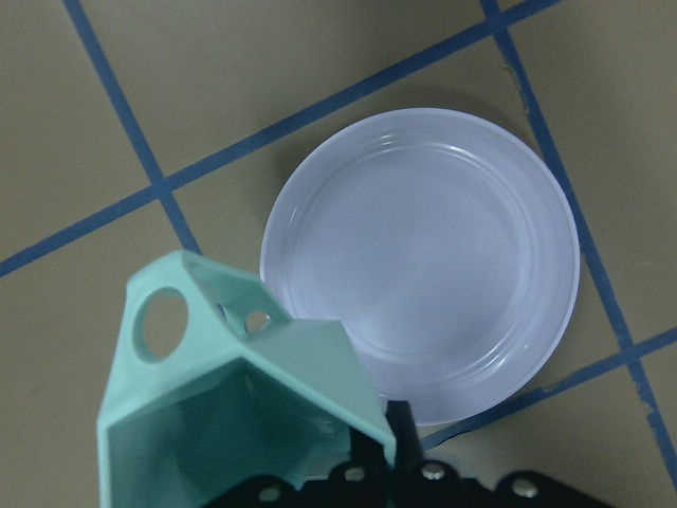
The cup at (238, 406) appears at a camera distance of 22.0 centimetres.
Pixel (112, 269) appears at a camera distance of 33.7 centimetres.
The plate at (444, 287) appears at a camera distance of 33.2 centimetres.
Pixel (22, 243) appears at a camera distance of 33.6 centimetres.
Pixel (325, 129) appears at a camera distance of 32.2 centimetres.
Pixel (171, 280) appears at a camera distance of 15.5 centimetres.
The distance between the lens and pixel (117, 85) is 32.1 centimetres.
Measured in 3D, the distance from the cup at (238, 406) to pixel (117, 85) is 22.9 centimetres.
